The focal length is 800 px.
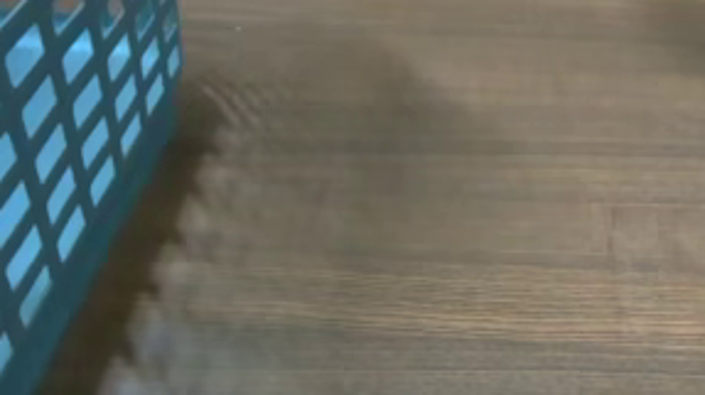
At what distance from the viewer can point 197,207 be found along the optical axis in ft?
1.510

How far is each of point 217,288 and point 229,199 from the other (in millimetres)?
66

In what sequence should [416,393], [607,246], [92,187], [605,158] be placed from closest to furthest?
1. [416,393]
2. [92,187]
3. [607,246]
4. [605,158]

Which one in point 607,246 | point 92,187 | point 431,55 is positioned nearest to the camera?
point 92,187

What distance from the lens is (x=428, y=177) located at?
47.0cm

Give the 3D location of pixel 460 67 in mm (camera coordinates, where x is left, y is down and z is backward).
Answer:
(-77, -91, -557)

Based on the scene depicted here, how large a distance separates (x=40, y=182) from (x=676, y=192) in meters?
0.329

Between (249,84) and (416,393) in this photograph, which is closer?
(416,393)

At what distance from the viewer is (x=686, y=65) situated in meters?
0.549

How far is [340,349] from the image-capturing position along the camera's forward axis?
0.379 meters

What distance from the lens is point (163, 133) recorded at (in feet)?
1.605

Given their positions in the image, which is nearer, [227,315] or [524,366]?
[524,366]

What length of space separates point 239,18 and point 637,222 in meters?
0.335

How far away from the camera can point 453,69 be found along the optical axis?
554 mm

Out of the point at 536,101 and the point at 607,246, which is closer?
the point at 607,246

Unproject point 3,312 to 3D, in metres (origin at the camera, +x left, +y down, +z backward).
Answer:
(0.127, 0.043, -0.321)

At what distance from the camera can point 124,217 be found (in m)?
0.445

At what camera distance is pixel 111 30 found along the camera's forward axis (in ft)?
1.275

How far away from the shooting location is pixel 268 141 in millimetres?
503

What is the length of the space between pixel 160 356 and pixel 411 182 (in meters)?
0.168

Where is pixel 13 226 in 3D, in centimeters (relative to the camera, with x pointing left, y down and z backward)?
(12.2, 1.2, -32.1)

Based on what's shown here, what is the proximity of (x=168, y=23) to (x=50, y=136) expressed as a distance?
145mm

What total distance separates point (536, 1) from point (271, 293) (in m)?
0.348
